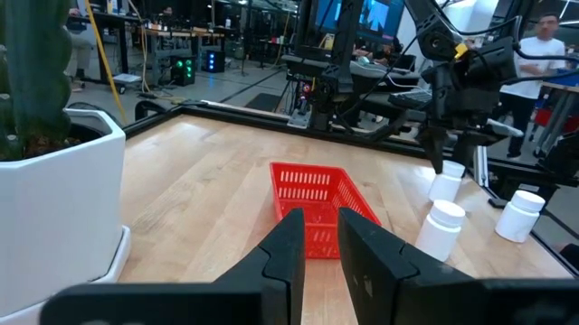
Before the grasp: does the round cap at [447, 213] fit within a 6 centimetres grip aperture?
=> yep
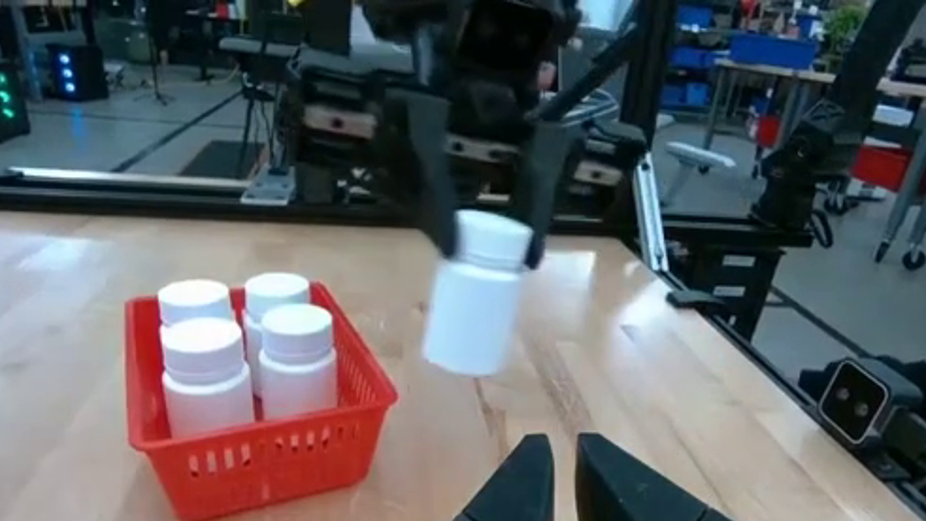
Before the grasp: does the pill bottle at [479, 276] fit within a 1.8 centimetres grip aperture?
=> nope
